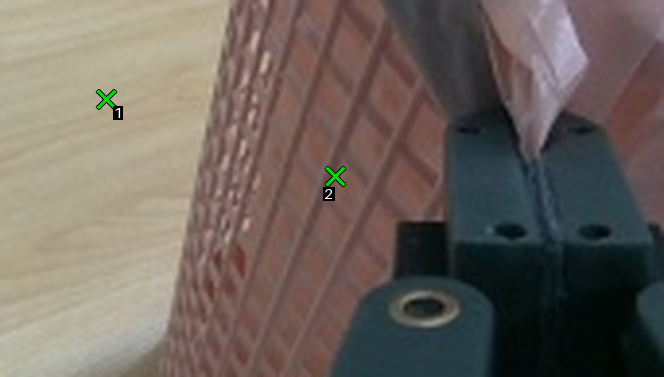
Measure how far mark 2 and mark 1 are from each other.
0.289 m

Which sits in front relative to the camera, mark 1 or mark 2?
mark 2

